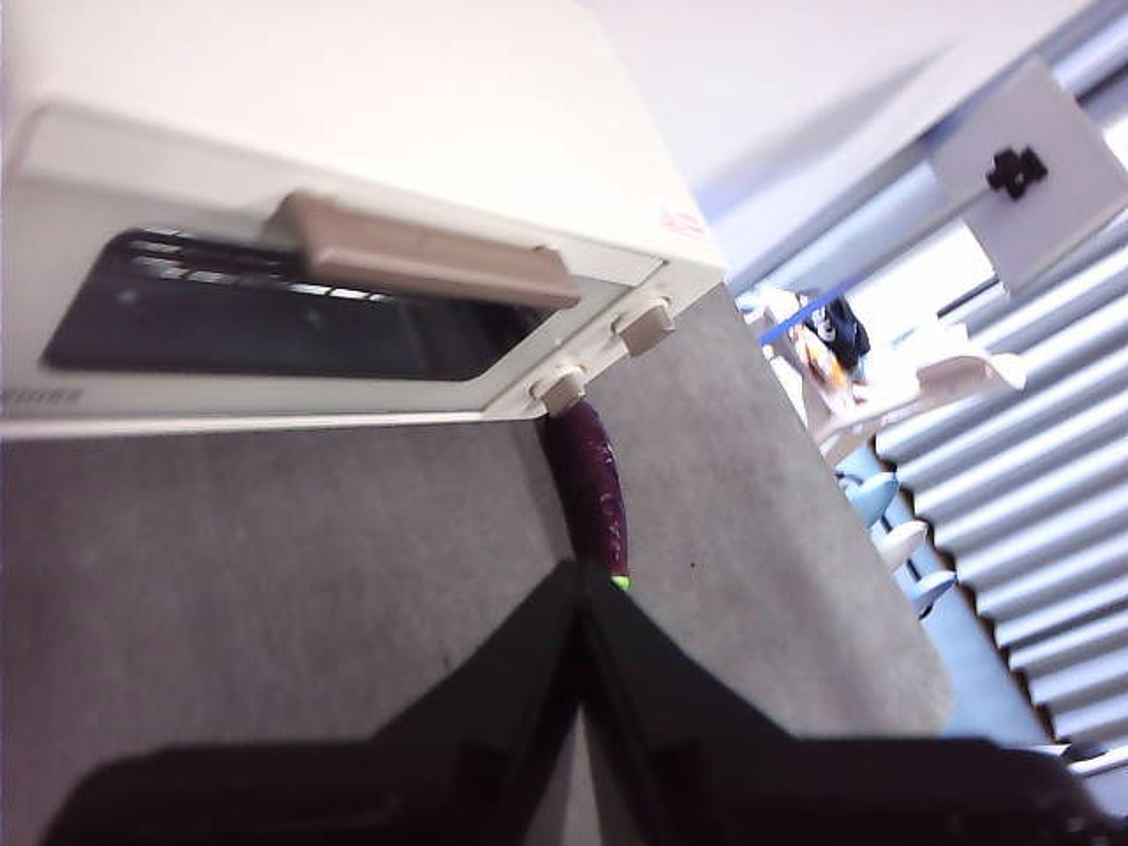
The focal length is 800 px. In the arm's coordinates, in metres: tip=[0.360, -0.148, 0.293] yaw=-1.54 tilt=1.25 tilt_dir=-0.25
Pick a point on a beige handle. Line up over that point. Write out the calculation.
Beige handle: at (365, 251)
Where the gripper would land: below the picture
Error right in the picture: about -0.029 m
Error up in the picture: about 0.162 m
Picture right, in the arm's axes = (cos(yaw), sin(yaw)) = (cos(-1.54), sin(-1.54)) = (0.031, -1.000)
Picture up, in the arm's axes = (-sin(yaw), cos(yaw)) = (1.000, 0.031)
Move = error right * picture right + error up * picture up = -0.029 * (0.031, -1.000) + 0.162 * (1.000, 0.031) = (0.161, 0.034) m
Goal = tip + move = (0.360, -0.148) + (0.161, 0.034) = (0.521, -0.114) m
Distance to move = sqrt(0.161^2 + 0.034^2) = 0.165 m
Lined up before moving (within 0.02 m)? 0.165 >= 0.02, so no
